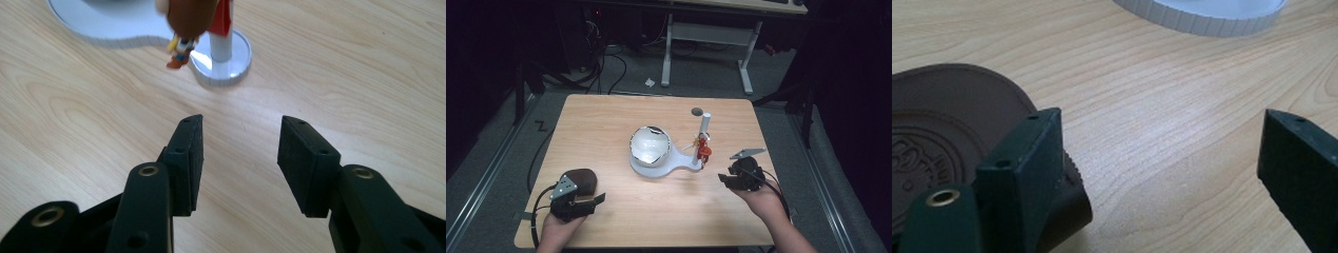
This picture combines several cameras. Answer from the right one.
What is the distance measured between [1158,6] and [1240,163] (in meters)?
0.116

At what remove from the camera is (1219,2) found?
0.749ft

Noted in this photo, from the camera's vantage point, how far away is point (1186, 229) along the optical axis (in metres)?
0.137

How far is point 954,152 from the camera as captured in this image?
0.364 feet

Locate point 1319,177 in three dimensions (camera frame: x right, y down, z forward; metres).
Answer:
(0.047, 0.012, 0.073)

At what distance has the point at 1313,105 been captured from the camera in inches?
7.73

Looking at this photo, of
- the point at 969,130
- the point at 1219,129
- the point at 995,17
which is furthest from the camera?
the point at 995,17

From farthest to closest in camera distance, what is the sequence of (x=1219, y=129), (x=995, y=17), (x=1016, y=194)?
(x=995, y=17), (x=1219, y=129), (x=1016, y=194)

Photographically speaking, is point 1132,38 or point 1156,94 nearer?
point 1156,94

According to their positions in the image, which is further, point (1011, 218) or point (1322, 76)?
point (1322, 76)

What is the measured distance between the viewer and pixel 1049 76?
0.584 feet

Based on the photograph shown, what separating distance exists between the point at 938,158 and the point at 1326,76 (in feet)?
0.769

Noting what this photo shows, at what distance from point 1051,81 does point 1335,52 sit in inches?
8.38

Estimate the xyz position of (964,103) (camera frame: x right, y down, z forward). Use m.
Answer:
(-0.055, -0.008, 0.123)

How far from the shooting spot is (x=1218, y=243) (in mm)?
136

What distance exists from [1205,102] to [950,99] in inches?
5.02

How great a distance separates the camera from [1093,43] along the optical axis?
0.200 meters

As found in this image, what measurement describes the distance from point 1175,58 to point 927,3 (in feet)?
0.503

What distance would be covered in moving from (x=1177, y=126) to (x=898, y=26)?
0.528 feet

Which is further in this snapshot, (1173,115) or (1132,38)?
(1132,38)

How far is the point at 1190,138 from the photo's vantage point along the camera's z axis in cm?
16.7

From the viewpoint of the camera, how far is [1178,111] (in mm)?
177

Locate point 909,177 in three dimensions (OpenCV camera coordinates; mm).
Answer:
(-63, 16, 104)
